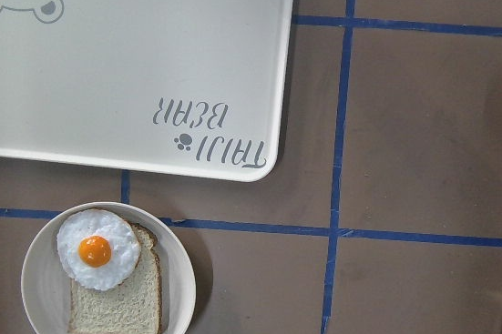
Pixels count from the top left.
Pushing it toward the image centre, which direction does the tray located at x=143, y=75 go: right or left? Right
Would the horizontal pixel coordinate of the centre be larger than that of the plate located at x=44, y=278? Yes
